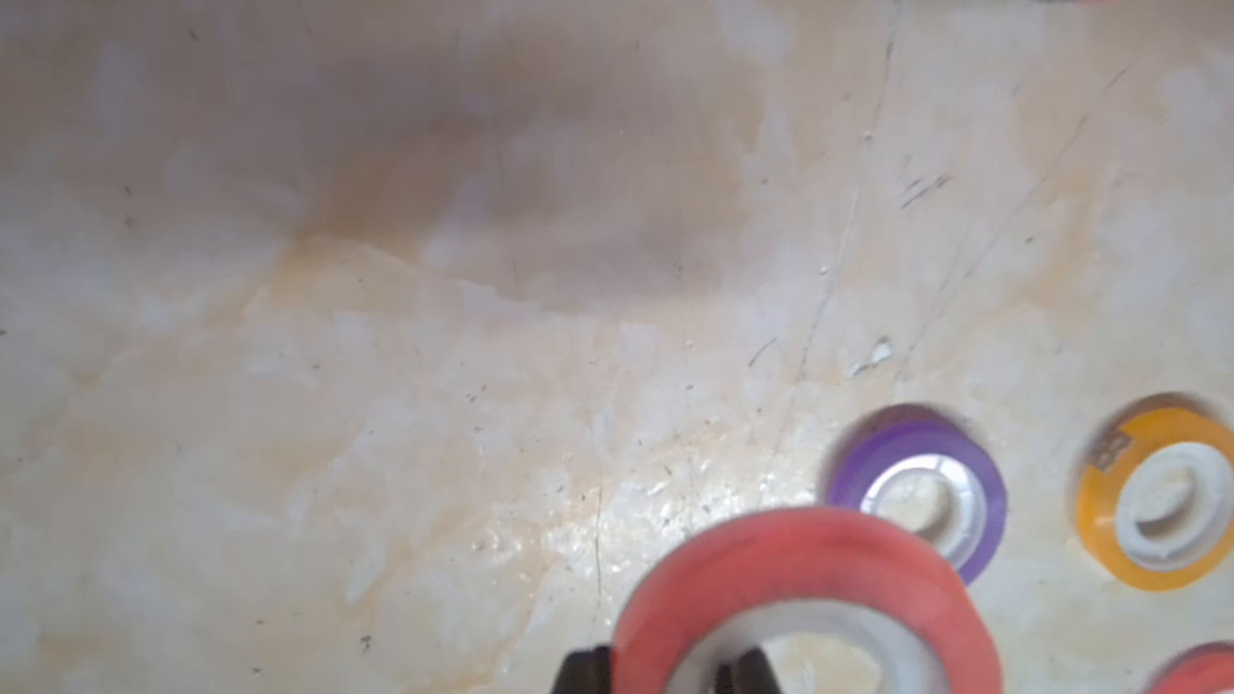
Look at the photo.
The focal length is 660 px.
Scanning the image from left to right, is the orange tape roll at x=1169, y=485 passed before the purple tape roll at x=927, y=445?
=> No.
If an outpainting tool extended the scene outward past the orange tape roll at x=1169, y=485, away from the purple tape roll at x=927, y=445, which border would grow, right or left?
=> Right.
